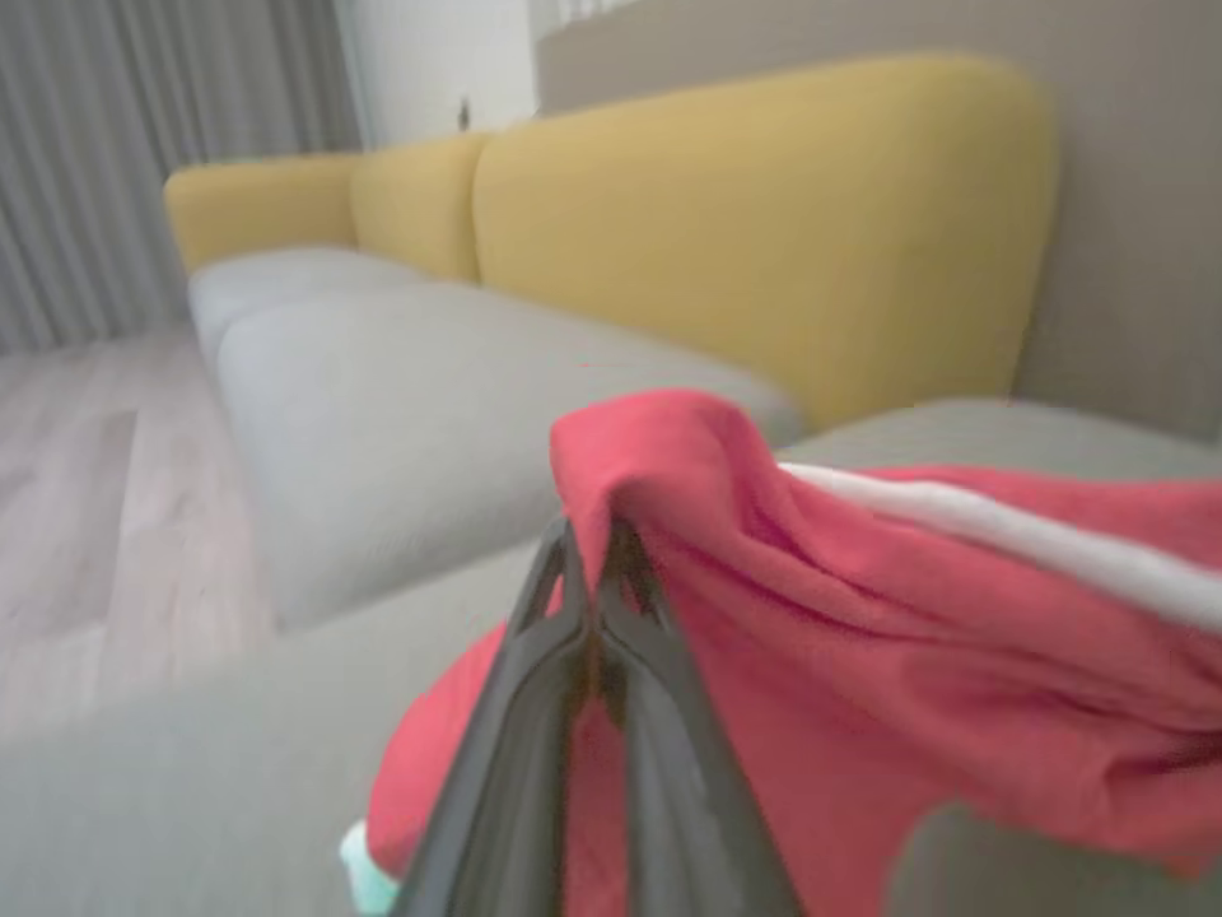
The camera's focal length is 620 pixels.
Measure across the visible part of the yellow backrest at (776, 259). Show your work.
True size ≈ 41.3 cm
Endpoints: (748, 81), (799, 402)
Apparent size = sqrt((799 - 748)^2 + (402 - 81)^2) = 325 px
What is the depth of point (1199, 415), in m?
0.706
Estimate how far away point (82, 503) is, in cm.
133.1
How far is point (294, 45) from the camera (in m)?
2.855
